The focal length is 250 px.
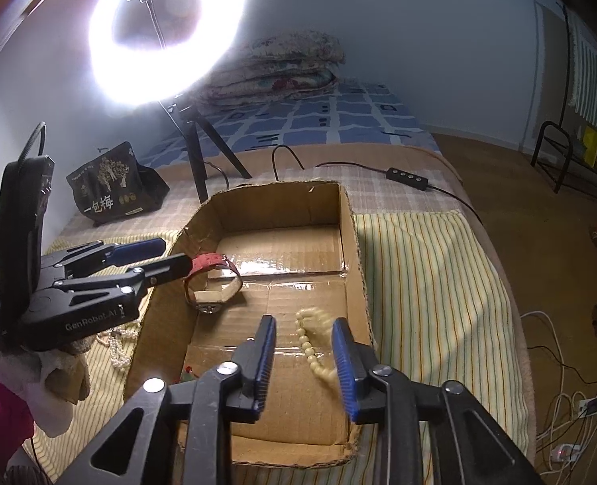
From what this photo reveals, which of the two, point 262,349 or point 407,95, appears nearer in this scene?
point 262,349

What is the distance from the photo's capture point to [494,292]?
0.193 m

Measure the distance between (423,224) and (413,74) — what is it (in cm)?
142.8

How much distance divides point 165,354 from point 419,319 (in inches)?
9.19

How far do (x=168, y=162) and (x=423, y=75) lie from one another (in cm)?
147.7

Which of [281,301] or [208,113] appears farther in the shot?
[208,113]

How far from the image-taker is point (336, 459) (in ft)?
0.296

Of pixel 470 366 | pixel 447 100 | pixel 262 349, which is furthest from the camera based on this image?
pixel 447 100

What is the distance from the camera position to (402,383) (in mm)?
67

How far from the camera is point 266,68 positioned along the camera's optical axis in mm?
854

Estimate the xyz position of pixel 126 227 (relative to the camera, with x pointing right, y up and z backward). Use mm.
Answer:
(-339, 35, -398)

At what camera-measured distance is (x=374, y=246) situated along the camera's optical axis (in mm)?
268

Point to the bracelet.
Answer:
(309, 350)

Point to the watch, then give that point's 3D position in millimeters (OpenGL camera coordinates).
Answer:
(213, 280), at (-96, -42, -264)

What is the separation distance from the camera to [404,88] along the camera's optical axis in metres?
1.201

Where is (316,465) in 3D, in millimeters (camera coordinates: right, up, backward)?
(9, -116, -88)

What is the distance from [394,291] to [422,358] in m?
0.073

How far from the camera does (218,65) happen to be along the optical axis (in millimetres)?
840

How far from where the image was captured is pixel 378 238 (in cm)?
27.5
